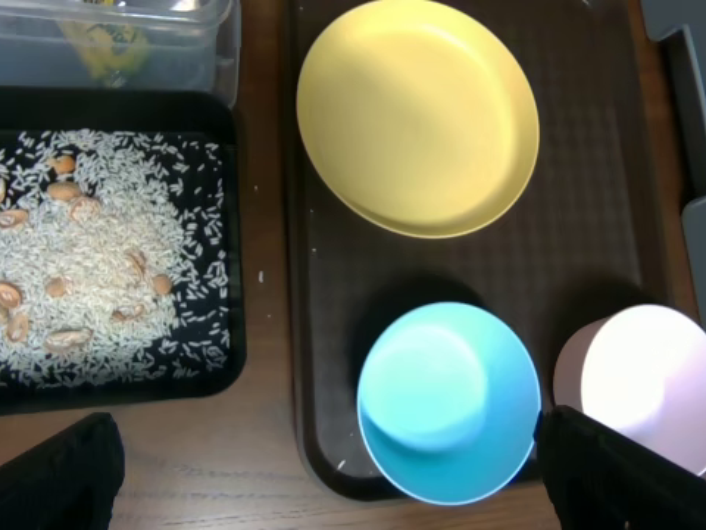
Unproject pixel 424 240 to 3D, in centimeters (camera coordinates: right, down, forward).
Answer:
(5.1, -1.8, 35.3)

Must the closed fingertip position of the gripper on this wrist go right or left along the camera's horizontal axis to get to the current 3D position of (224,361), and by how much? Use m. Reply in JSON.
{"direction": "left", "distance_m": 0.077}

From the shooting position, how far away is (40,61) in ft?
0.842

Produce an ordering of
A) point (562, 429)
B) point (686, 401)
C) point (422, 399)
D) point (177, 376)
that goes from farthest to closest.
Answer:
point (686, 401), point (422, 399), point (177, 376), point (562, 429)

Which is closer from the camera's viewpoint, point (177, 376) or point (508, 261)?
point (177, 376)

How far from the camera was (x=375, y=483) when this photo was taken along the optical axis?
317 mm

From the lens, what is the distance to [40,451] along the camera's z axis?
74 mm

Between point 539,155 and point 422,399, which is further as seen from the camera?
point 539,155

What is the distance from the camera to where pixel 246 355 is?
306 mm

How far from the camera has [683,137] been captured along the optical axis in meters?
0.430

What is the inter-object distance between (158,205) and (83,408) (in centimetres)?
13.4

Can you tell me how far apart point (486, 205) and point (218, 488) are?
0.268 meters

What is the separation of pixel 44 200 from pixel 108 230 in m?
0.043

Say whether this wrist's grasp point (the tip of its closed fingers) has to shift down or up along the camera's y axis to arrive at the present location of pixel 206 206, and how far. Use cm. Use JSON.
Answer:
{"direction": "up", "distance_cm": 7.3}

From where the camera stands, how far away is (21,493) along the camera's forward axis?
0.066m

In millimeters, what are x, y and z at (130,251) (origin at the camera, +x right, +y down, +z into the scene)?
(-144, -9, 299)

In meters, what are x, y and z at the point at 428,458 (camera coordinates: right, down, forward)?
(0.050, 0.128, 0.318)

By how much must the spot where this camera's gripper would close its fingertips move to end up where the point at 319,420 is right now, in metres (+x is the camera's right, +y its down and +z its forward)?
(-0.016, 0.069, 0.220)

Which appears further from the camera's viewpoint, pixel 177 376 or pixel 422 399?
pixel 422 399

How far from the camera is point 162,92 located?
0.282 m

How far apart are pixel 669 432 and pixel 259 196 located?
0.341 metres

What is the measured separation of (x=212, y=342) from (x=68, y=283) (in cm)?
9.6

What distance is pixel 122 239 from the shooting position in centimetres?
29.9

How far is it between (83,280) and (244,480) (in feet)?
0.533

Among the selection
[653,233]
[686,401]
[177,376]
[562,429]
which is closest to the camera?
[562,429]

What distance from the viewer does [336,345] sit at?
12.80 inches

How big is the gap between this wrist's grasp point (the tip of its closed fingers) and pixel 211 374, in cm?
22.7
